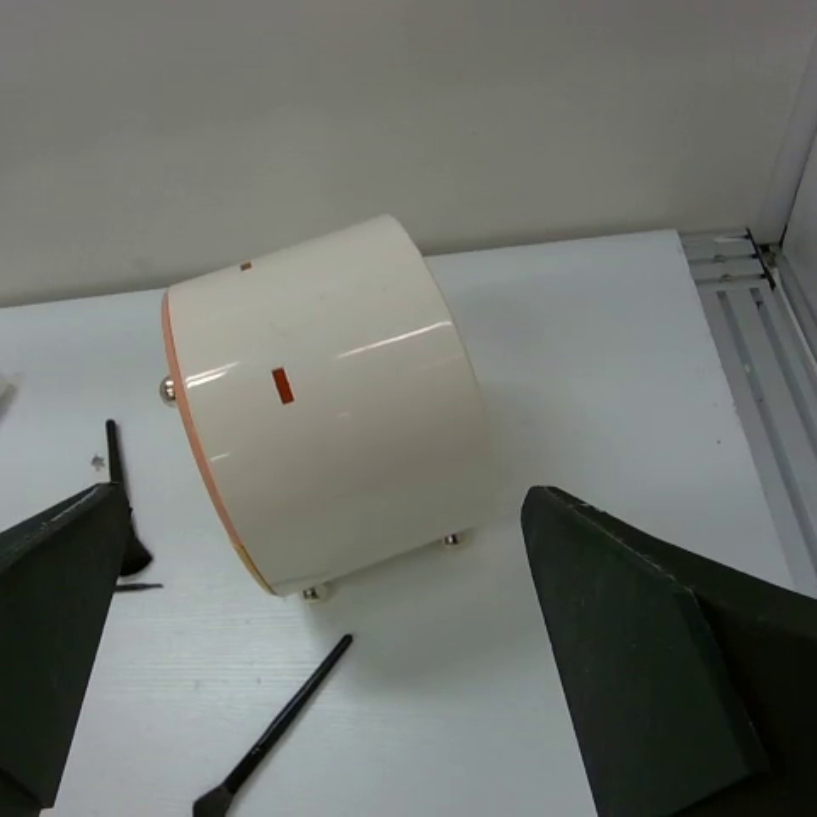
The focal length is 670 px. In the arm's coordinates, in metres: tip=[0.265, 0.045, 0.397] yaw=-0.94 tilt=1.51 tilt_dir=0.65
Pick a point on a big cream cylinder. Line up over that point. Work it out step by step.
Big cream cylinder: pixel (329, 399)
Going straight down, the gripper lands at: (459, 778)
Offset right in the picture ≈ -0.037 m
Offset up in the picture ≈ 0.162 m
Picture right, in the arm's axes = (cos(yaw), sin(yaw)) = (cos(-0.94), sin(-0.94)) = (0.590, -0.808)
Picture up, in the arm's axes = (-sin(yaw), cos(yaw)) = (0.808, 0.590)
Move = offset right × picture right + offset up × picture up = -0.037 × (0.590, -0.808) + 0.162 × (0.808, 0.590) = (0.109, 0.125) m
Target = tip + move = (0.265, 0.045) + (0.109, 0.125) = (0.374, 0.170) m
Length of the move = √(0.109² + 0.125²) = 0.166 m
Lined up to begin with (within 0.02 m)? 0.166 ≥ 0.02, so no
